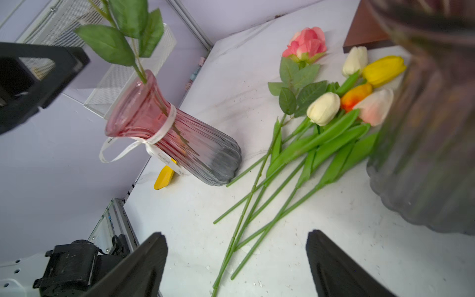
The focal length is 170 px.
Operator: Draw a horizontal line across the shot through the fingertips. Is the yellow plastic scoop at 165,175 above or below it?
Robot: The yellow plastic scoop at 165,175 appears above the fingertips in the shot.
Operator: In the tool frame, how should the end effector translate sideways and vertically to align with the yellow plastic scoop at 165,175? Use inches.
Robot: In gripper coordinates, pointing the fingers straight at the yellow plastic scoop at 165,175 calls for a shift of 7.9 in to the left and 7.8 in down.
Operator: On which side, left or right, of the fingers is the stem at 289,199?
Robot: The side of the gripper that the stem at 289,199 is on is the right.
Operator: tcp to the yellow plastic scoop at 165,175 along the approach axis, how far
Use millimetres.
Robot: Measured along the approach axis, the fingertips are short of the yellow plastic scoop at 165,175 by 328 mm.
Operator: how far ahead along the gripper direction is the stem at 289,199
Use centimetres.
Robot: Counting only the direction the gripper points, the stem at 289,199 is ahead of the jaw tips by 12.8 cm.
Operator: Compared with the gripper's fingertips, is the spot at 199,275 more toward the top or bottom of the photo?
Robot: The spot at 199,275 is closer to the bottom edge than the gripper's fingertips.
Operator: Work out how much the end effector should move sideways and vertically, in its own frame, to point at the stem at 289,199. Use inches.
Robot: In the gripper frame, pointing the fingers straight at the stem at 289,199 calls for a shift of 3.2 in to the right and 3.6 in down.
